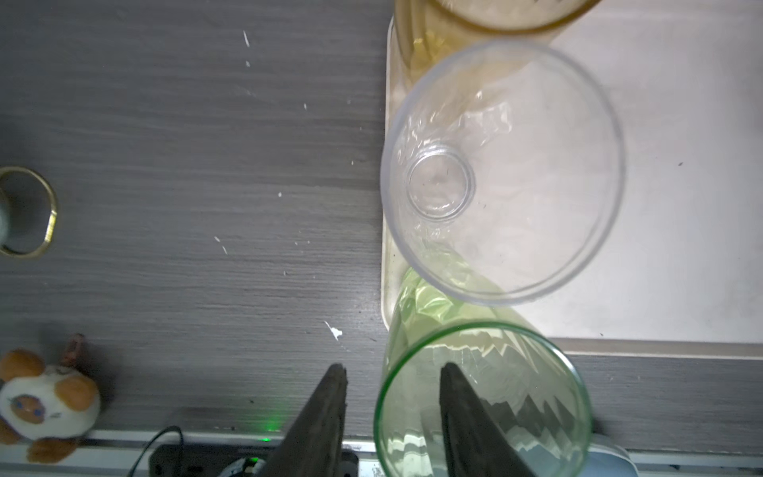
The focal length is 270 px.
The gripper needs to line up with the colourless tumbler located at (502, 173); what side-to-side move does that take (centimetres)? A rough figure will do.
10 cm right

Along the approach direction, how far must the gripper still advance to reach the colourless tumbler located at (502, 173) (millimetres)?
159 mm

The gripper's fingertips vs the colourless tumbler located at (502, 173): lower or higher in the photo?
lower

